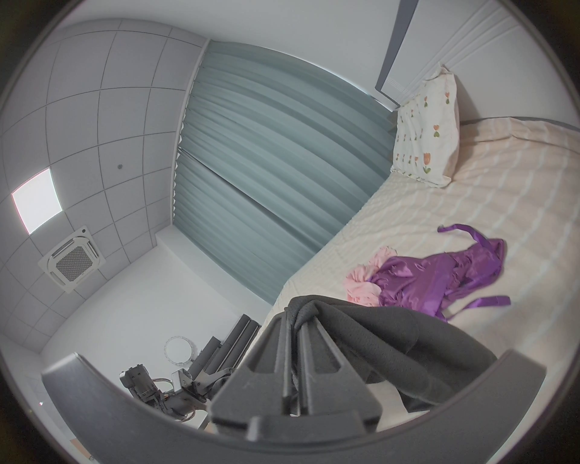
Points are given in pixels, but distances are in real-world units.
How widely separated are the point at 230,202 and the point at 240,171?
490 millimetres

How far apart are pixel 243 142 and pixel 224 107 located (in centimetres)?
51.1

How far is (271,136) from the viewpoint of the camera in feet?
4.745

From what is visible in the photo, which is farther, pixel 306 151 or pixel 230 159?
pixel 230 159

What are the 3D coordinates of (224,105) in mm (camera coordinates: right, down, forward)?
(-744, -1448, 1412)

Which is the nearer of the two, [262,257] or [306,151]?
[306,151]

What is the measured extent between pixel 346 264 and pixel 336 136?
1141mm

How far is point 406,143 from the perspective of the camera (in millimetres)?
639

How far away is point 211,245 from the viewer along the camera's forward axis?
8.942ft

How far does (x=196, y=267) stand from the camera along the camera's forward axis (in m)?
2.670

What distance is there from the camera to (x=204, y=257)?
9.420ft

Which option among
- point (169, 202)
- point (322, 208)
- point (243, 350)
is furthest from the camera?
point (169, 202)

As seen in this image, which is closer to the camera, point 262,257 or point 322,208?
point 322,208

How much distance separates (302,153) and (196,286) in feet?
9.818

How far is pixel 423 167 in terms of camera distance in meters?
0.469

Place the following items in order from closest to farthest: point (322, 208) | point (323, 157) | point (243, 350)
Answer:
point (323, 157) → point (322, 208) → point (243, 350)

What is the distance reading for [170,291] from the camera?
2.422 meters

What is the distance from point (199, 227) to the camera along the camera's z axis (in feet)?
8.539

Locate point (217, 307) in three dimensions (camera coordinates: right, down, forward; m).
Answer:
(-1.382, 1.454, 2.679)

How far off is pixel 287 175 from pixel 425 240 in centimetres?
144.6

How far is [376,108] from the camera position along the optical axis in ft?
3.339

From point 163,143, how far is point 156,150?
138 millimetres

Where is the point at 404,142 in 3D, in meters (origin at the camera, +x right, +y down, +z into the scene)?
(0.638, -0.499, 0.670)
